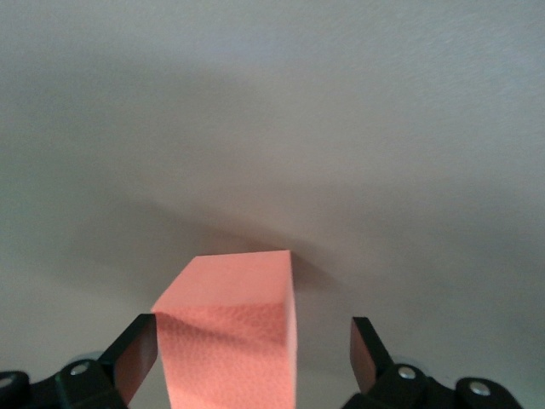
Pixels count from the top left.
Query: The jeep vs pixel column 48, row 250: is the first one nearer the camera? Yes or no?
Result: I don't see any jeep in this image.
